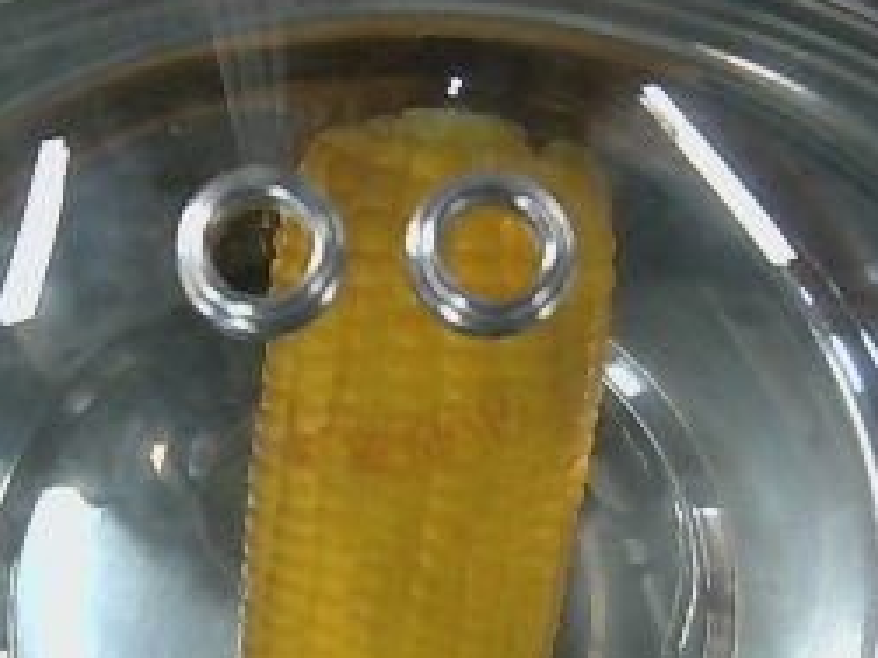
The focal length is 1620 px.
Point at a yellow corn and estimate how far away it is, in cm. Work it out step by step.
Position in the image: (421, 449)
Edge pixels: (253, 468), (575, 516)
Apparent size = √((575 − 253)² + (516 − 468)²) = 326 px
Real size ≈ 4.8 cm
Distance = focal length × real size / apparent size = 1620 × 4.8 / 326 = 23.9 cm
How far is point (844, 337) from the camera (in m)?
0.24
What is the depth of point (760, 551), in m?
0.28
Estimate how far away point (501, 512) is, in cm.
23.1
